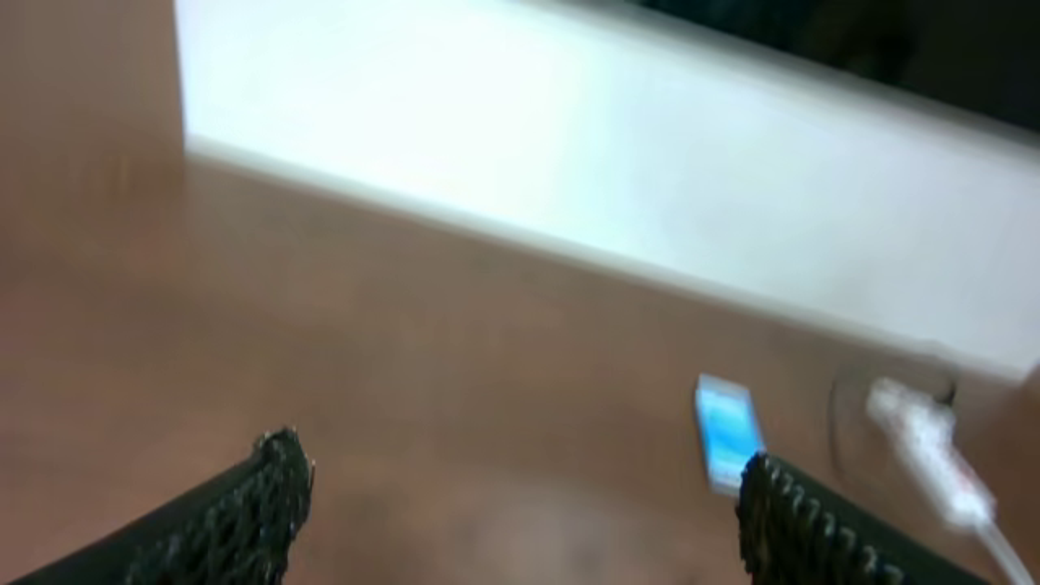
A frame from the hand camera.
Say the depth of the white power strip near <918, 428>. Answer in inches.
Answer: About 27.4 inches.
